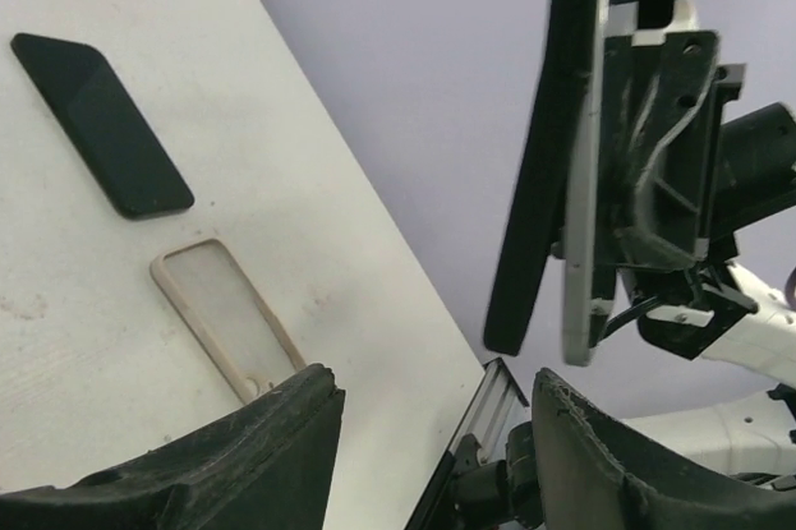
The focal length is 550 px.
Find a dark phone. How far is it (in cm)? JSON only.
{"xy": [72, 73], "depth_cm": 40.1}
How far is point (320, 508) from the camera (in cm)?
12.8
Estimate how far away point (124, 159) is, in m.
0.407
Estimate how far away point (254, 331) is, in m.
0.454
